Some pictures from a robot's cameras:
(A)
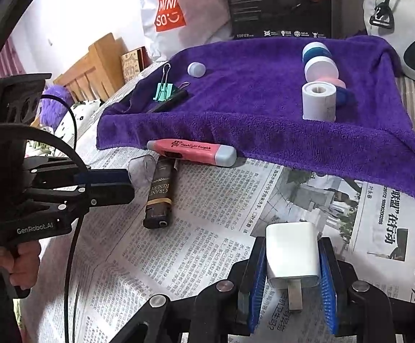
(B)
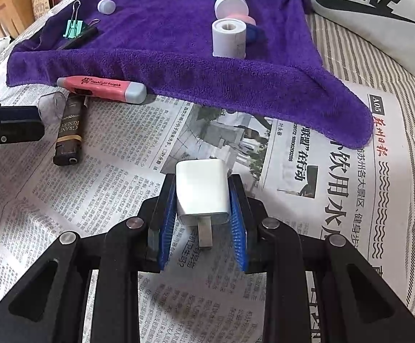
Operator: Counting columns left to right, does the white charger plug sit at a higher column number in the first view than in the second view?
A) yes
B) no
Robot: A
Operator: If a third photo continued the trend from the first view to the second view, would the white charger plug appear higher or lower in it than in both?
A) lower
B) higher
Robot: B
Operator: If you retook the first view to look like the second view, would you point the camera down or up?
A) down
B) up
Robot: A
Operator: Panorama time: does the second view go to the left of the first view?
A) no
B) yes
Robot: A
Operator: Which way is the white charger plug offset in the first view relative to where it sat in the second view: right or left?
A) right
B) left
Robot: A
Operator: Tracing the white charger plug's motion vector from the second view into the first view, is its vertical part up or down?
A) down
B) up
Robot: A
